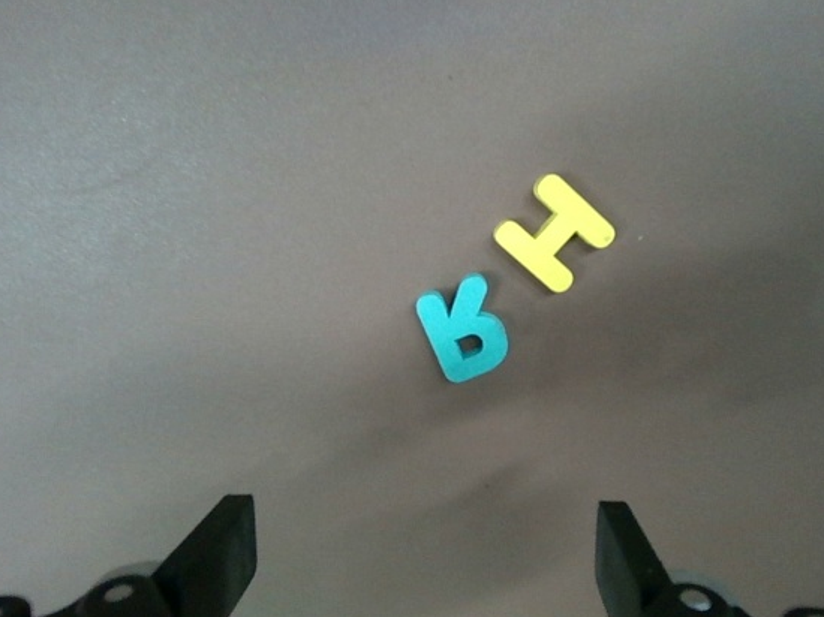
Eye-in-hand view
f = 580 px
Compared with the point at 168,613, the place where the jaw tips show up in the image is higher.
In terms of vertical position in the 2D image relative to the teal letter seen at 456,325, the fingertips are further down.
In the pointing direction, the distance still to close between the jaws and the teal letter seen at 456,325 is 4.1 cm.
